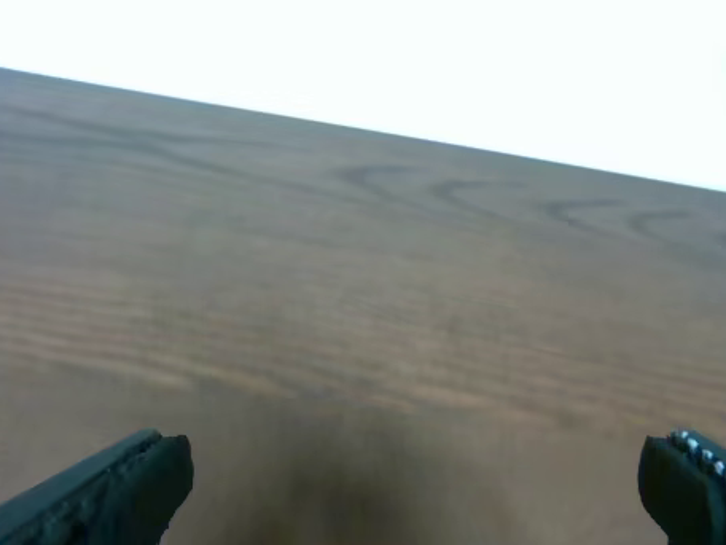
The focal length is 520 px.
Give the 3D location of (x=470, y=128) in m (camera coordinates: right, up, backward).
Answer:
(0.118, 0.157, -0.556)

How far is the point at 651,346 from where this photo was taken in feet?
1.216

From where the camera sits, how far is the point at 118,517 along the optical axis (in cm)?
8.6

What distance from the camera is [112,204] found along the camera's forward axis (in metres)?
0.422

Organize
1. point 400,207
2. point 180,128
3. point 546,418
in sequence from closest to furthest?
point 546,418 < point 400,207 < point 180,128

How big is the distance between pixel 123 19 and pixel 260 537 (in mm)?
490

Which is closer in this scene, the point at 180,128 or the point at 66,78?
the point at 180,128

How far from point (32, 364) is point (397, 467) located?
21.2cm

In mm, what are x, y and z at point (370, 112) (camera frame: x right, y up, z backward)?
(9, 170, -555)

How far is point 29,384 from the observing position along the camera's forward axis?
0.983 feet

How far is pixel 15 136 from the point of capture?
0.476 meters

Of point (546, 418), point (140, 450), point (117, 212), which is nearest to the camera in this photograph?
point (140, 450)

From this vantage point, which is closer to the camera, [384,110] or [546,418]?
[546,418]

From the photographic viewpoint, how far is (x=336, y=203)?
460mm

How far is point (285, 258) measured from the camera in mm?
398

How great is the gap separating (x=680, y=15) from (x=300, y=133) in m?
0.389

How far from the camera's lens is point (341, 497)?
0.267 metres

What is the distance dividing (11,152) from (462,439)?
429mm

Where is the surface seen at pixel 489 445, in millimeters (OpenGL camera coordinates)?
(75, -102, -297)

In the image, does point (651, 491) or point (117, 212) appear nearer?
point (651, 491)

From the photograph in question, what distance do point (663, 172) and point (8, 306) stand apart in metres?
0.624

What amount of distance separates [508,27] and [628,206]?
0.219 meters

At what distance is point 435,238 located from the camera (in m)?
0.439
